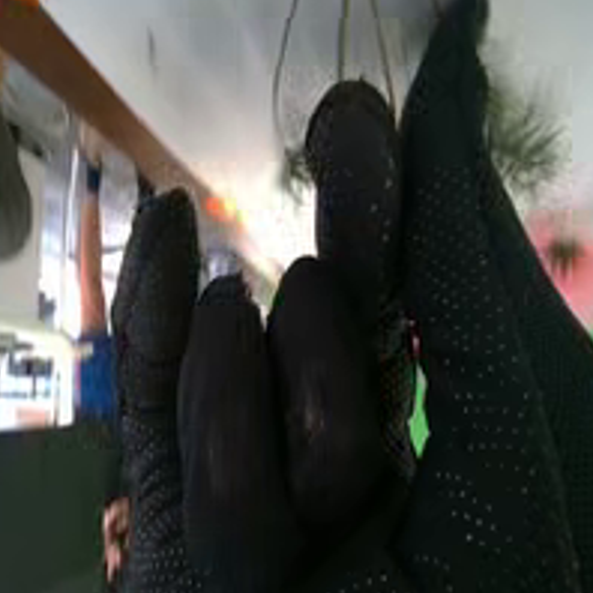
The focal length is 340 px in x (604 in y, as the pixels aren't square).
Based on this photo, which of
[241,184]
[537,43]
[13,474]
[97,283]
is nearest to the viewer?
[537,43]

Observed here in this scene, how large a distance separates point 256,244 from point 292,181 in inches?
2.23

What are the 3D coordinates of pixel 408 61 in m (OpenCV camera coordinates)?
(0.036, -0.043, 0.111)

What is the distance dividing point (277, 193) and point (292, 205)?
1.1 centimetres

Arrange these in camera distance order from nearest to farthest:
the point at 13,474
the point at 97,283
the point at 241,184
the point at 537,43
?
the point at 537,43 → the point at 241,184 → the point at 13,474 → the point at 97,283

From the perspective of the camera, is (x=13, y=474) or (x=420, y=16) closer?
(x=420, y=16)

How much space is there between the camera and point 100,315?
1.657m

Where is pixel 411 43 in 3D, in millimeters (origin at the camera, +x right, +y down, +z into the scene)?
(36, -44, 106)

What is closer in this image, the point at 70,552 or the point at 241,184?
the point at 241,184

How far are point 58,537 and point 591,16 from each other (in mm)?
742

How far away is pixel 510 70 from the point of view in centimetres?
10.5

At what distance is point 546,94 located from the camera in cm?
11.4

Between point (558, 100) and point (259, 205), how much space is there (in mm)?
126

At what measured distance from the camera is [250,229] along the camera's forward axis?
19.9cm

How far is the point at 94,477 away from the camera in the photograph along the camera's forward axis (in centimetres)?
63.3

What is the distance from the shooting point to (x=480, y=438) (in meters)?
0.060

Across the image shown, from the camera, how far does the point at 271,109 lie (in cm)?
12.8

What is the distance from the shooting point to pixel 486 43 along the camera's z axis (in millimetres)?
99

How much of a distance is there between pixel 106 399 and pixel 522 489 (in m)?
1.833

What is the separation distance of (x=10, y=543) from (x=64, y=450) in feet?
0.348

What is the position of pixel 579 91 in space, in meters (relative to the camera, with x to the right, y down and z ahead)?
(0.093, -0.038, 0.113)

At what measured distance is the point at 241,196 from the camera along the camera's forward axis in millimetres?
173

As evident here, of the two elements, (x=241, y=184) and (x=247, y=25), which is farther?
(x=241, y=184)
